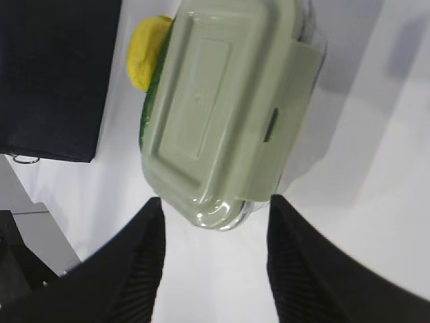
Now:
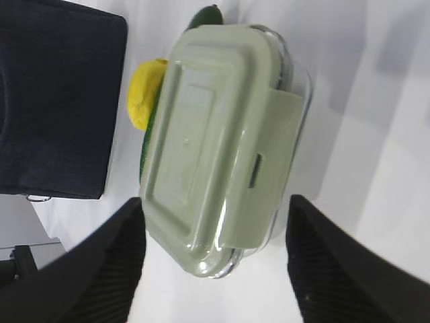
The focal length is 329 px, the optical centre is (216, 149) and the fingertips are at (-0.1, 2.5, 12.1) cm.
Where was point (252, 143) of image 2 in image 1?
[269, 97]
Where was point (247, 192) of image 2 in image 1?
[262, 146]
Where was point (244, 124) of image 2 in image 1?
[262, 77]
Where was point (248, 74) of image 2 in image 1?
[269, 25]
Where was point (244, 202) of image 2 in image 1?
[258, 156]
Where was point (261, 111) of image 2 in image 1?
[281, 63]
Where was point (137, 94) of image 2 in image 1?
[138, 51]
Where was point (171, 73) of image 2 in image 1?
[182, 25]
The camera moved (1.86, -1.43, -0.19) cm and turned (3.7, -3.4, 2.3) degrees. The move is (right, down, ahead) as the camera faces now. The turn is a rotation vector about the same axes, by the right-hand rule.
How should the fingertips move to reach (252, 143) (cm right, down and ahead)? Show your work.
Same point in image 1: (269, 97)
Lens distortion: small
With the camera's turn undone = (269, 97) rotated by (-3.7, 3.4, -2.3) degrees = (287, 116)
Disparity in x = 287 - 252 = 35 px
Pixels from centre = 287 - 216 = 71 px
Depth = (focal length * move right - pixels from centre * move ahead) / disparity = (329 * 1.86 - 71 * (-0.19)) / 35 = (611.94 - (-13.49)) / 35 = 625.43 / 35 = 17.9 cm
Right of the camera = (x - centre x) * depth / focal length = (252 - 216) * 17.9 / 329 = 2.0 cm
Down from the camera = (y - centre y) * depth / focal length = (143 - 149) * 17.9 / 329 = -0.3 cm
Offset = (right, down, depth) - fingertips = (2.0, -0.3, 17.9) - (-0.1, 2.5, 12.1) = (2.1, -2.8, 5.8) cm
Between the fingers? no
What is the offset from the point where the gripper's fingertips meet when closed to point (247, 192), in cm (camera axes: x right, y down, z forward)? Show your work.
Same point in image 1: (262, 146)
Lens distortion: small
With the camera's turn undone = (262, 146) rotated by (-3.7, 3.4, -2.3) degrees = (282, 165)
Disparity in x = 282 - 247 = 35 px
Pixels from centre = 282 - 216 = 66 px
Depth = (focal length * move right - pixels from centre * move ahead) / disparity = (329 * 1.86 - 66 * (-0.19)) / 35 = (611.94 - (-12.54)) / 35 = 624.48 / 35 = 17.8 cm
Right of the camera = (x - centre x) * depth / focal length = (247 - 216) * 17.8 / 329 = 1.7 cm
Down from the camera = (y - centre y) * depth / focal length = (192 - 149) * 17.8 / 329 = 2.3 cm
Offset = (right, down, depth) - fingertips = (1.7, 2.3, 17.8) - (-0.1, 2.5, 12.1) = (1.8, -0.2, 5.7) cm
Between the fingers? no
